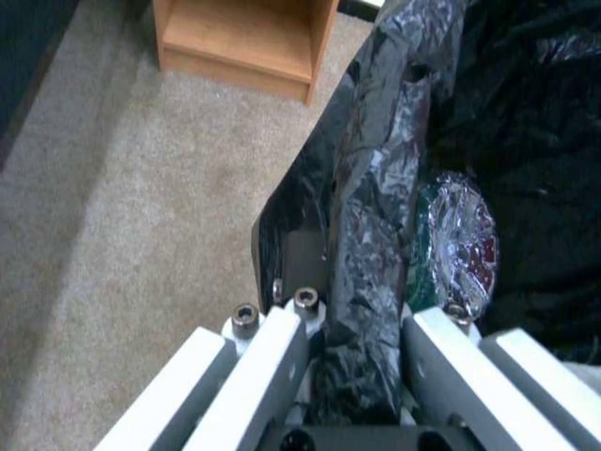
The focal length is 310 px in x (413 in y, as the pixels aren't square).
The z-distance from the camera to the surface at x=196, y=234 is 621 mm.
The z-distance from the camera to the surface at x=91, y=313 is 517 mm.
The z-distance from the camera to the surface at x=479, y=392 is 61 mm.
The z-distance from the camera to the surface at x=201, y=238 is 620 mm.
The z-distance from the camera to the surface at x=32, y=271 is 515 mm.
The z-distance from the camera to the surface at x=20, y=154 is 580 mm.
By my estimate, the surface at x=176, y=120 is 707 mm from the camera.
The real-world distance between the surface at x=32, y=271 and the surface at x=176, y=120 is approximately 353 mm.
